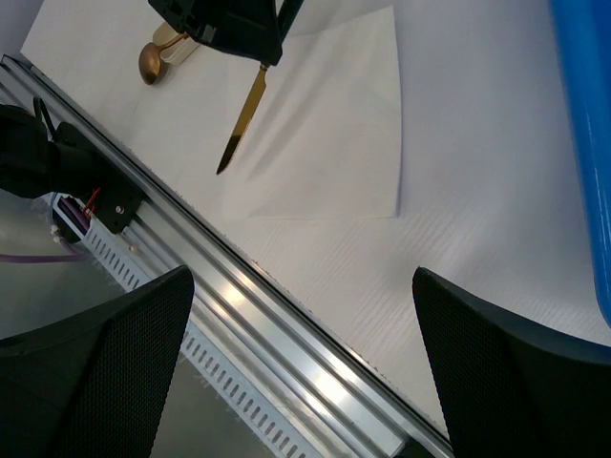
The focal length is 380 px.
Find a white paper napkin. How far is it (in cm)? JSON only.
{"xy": [319, 152], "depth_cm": 38.8}
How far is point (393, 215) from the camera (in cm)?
35.4
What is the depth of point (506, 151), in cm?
32.2
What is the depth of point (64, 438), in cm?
7.4
